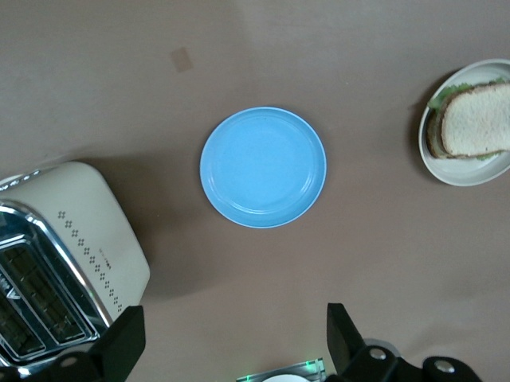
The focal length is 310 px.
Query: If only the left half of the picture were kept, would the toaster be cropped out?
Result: no
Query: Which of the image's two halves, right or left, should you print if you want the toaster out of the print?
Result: right
